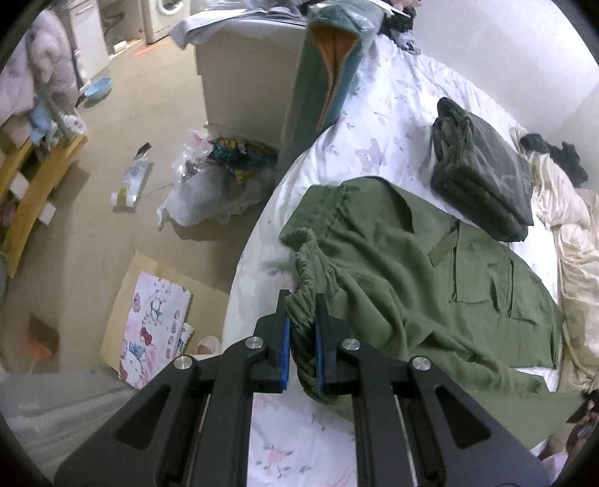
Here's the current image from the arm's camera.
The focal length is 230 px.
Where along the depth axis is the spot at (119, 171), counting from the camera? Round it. approximately 74cm
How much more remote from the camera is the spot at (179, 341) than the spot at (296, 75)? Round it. approximately 19cm
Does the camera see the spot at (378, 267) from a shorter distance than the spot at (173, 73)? yes
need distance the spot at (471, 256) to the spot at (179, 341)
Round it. approximately 67cm
